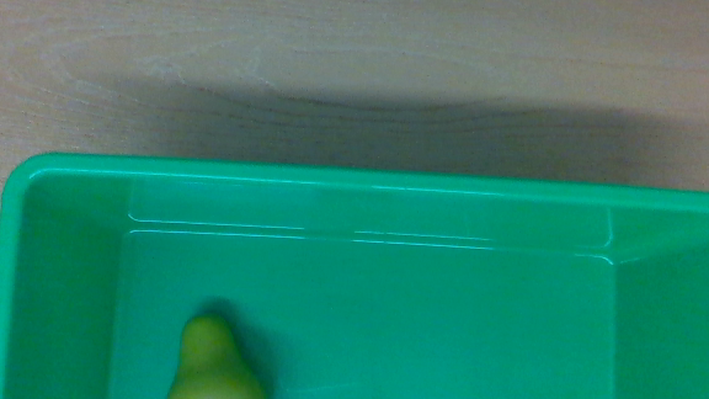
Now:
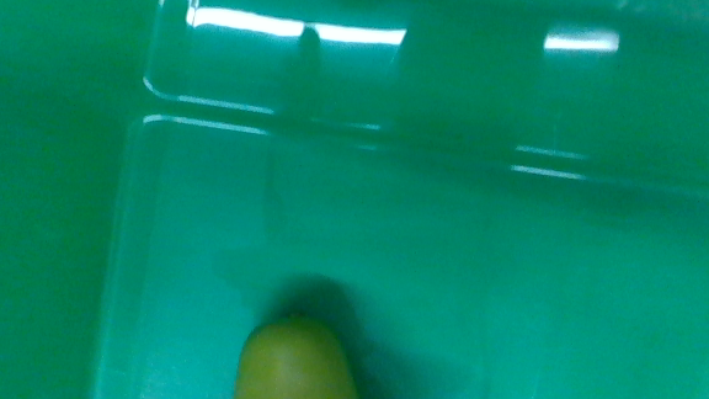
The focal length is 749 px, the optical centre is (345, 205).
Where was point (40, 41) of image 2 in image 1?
[94, 203]
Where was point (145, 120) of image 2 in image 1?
[131, 232]
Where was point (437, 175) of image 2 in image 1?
[268, 243]
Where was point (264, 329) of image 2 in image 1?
[192, 320]
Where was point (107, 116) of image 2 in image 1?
[114, 231]
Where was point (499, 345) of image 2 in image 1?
[305, 320]
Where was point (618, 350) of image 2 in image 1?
[359, 316]
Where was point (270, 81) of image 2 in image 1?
[185, 209]
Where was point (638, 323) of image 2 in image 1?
[366, 302]
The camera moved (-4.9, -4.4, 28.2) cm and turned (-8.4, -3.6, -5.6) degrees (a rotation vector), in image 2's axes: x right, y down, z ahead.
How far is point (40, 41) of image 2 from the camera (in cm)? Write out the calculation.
Same point in image 1: (94, 203)
Lens distortion: small
With the camera's turn undone = (94, 203) rotated by (8.4, 3.6, 5.6) degrees = (149, 71)
Disparity in x = 149 - 40 = 109 px
Pixels from centre = 149 - 345 = -196 px
Depth = (focal length * move right - pixels from centre * move ahead) / disparity = (749 * (-4.9) - (-196) * 28.2) / 109 = (-3670.1 - (-5527.2)) / 109 = 1857.1 / 109 = 17.0 cm
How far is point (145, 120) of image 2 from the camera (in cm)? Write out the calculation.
Same point in image 1: (131, 232)
Lens distortion: small
With the camera's turn undone = (131, 232) rotated by (8.4, 3.6, 5.6) degrees = (183, 104)
Disparity in x = 183 - 145 = 38 px
Pixels from centre = 183 - 345 = -162 px
Depth = (focal length * move right - pixels from centre * move ahead) / disparity = (749 * (-4.9) - (-162) * 28.2) / 38 = (-3670.1 - (-4568.4)) / 38 = 898.3 / 38 = 23.6 cm
